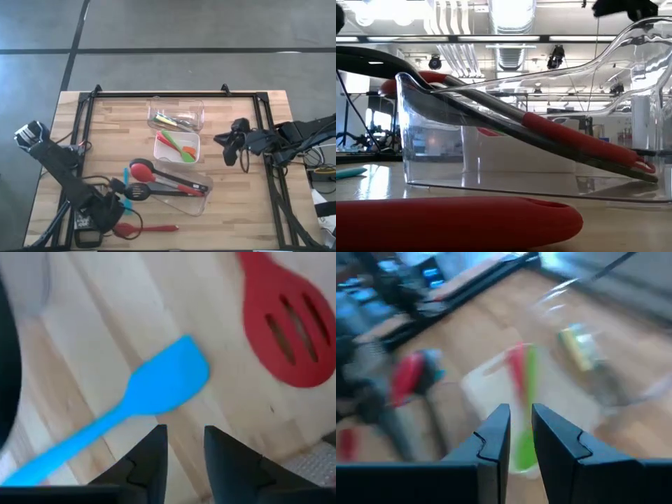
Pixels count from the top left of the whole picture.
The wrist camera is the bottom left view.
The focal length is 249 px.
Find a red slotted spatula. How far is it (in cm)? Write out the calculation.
Position in the image: (292, 328)
Opposite edges: (285, 268), (297, 387)
Size in the image = √((297 - 285)² + (387 - 268)²) = 120 px
Physical size ≈ 7.9 cm
Distance = focal length × physical size / size in the image = 249 × 7.9 / 120 = 16.4 cm
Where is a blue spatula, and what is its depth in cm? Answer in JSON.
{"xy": [145, 390], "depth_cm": 18.5}
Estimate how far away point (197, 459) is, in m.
0.188
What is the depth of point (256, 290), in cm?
16.1
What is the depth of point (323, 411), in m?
0.171
